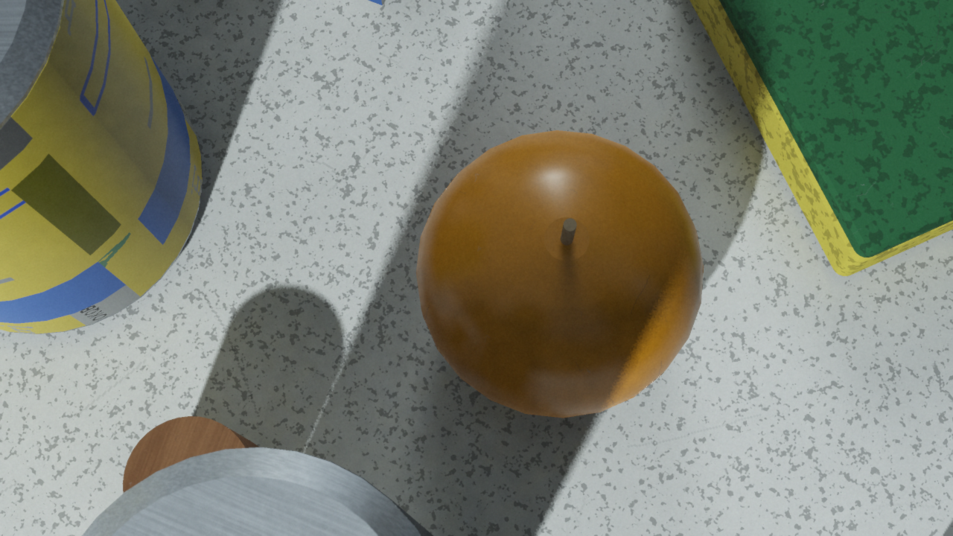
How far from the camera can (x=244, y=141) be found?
1.015ft

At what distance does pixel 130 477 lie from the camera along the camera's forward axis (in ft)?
0.838

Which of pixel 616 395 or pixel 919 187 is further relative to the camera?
pixel 919 187

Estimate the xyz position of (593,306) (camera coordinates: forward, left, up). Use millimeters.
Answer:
(243, -23, -7)

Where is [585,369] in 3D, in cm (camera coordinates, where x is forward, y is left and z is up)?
(24.8, -2.2, -2.0)

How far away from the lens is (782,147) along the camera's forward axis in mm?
297

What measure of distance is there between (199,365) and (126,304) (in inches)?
0.87

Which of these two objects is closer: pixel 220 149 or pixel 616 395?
pixel 616 395

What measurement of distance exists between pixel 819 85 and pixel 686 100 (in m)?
0.036

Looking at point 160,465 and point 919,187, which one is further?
point 919,187

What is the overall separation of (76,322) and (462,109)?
0.346 feet

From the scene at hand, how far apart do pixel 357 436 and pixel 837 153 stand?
5.00 inches

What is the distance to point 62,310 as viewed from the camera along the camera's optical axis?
10.90 inches

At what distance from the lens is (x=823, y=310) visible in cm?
29.8

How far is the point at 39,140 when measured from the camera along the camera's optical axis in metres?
0.211

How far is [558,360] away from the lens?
0.808 ft

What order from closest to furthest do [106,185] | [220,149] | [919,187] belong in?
[106,185]
[919,187]
[220,149]

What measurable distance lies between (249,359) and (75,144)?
0.285ft

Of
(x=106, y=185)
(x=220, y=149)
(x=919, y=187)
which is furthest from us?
(x=220, y=149)

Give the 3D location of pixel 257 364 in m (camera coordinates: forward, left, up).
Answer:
(0.296, 0.052, -0.023)

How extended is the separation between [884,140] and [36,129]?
0.181 m

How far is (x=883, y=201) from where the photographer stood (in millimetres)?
279

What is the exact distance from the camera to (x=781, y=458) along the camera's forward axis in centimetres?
28.9
